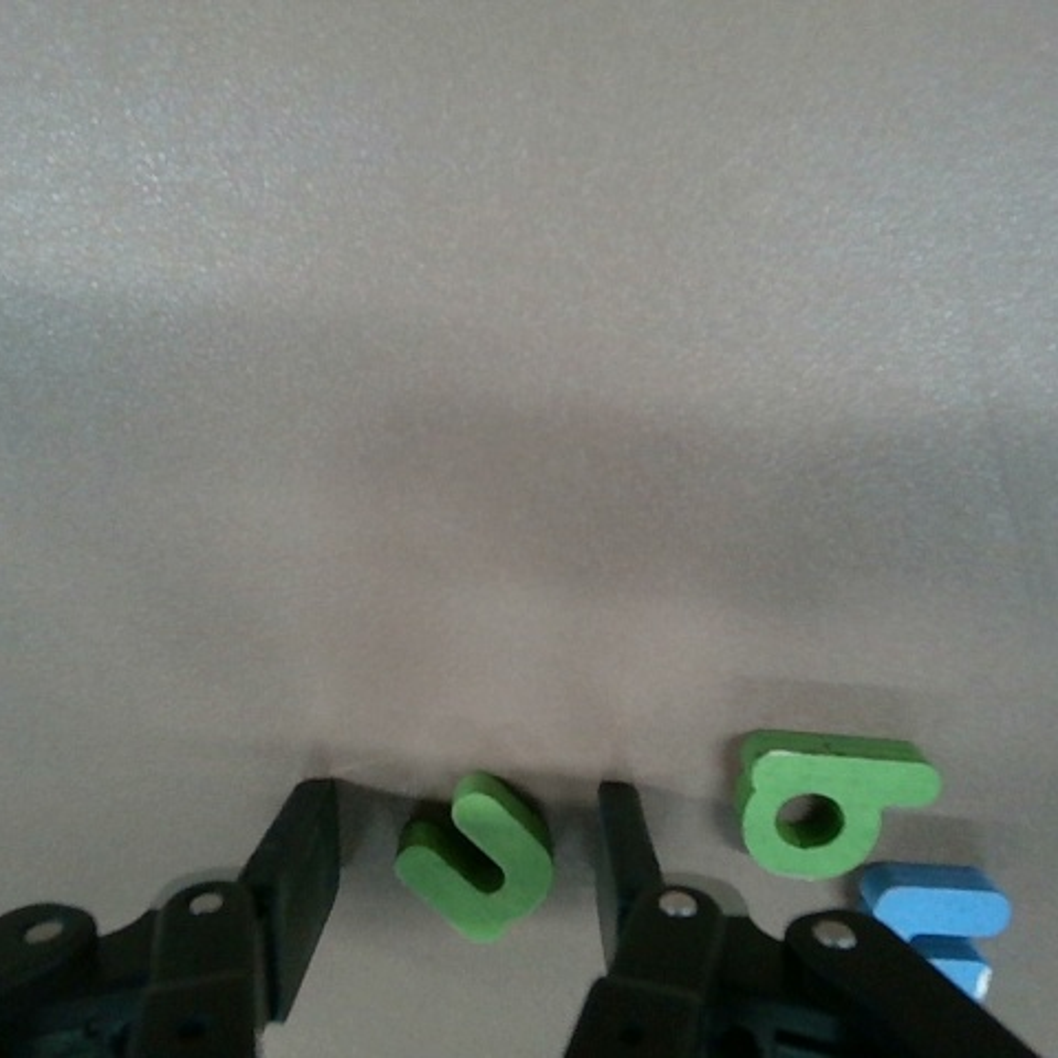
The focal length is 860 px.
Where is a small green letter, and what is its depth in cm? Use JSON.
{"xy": [851, 781], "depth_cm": 14.4}
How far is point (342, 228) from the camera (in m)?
0.133
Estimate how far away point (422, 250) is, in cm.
13.3
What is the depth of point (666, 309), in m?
0.135
